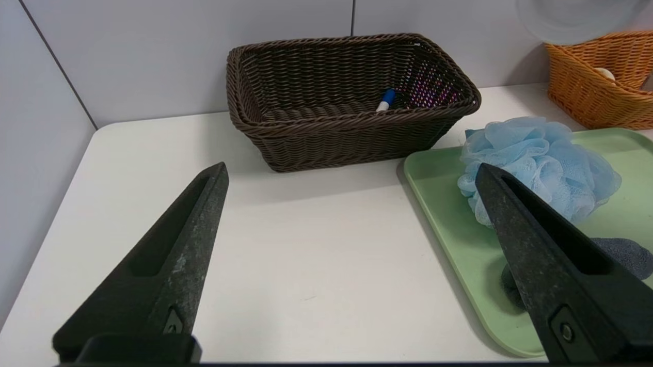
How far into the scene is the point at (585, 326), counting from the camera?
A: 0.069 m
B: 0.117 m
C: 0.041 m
A
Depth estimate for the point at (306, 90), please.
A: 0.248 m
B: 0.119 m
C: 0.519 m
C
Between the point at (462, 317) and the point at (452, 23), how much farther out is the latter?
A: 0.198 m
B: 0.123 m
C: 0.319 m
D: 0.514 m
A
